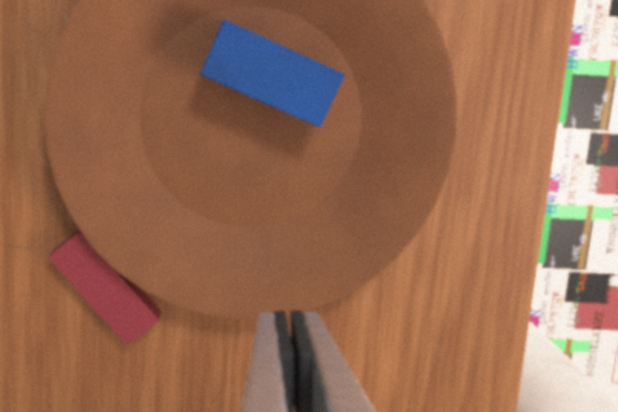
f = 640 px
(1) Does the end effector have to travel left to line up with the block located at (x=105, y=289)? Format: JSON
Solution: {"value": true}
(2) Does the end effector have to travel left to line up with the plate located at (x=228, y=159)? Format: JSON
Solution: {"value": true}
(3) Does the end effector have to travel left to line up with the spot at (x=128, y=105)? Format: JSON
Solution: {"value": true}
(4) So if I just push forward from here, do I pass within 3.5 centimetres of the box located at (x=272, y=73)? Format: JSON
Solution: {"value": false}
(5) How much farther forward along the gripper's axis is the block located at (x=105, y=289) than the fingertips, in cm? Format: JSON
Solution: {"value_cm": 22.8}
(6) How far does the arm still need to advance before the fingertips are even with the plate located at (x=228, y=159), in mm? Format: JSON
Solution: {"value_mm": 235}
